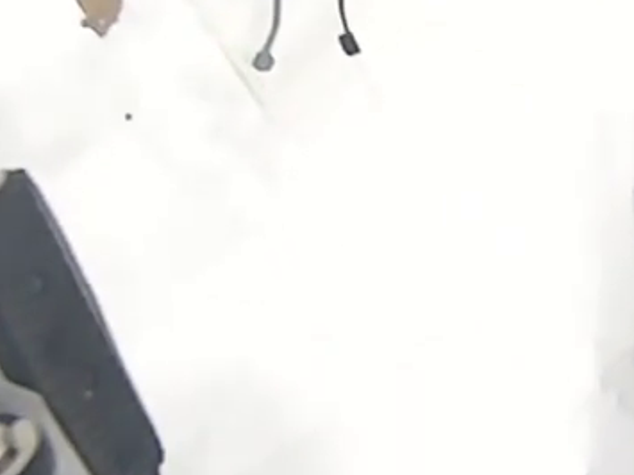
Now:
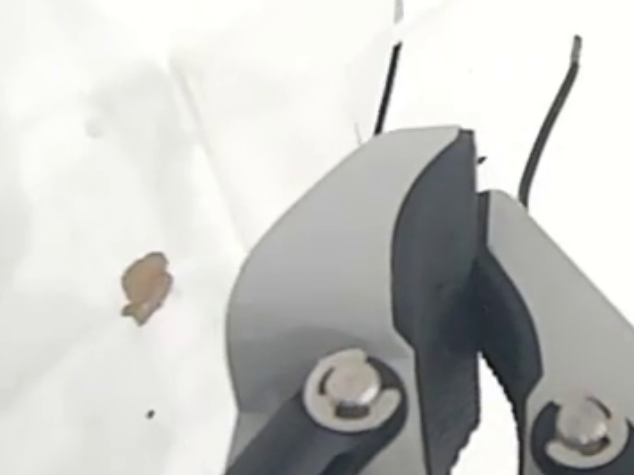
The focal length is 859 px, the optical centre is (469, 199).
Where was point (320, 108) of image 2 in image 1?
out of view
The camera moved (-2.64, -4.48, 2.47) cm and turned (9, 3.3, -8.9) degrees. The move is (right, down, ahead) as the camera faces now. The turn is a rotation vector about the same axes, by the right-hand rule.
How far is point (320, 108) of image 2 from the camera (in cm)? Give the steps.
In image 1: out of view, so can't triangulate
Depth by eye ≈ 20.4 cm
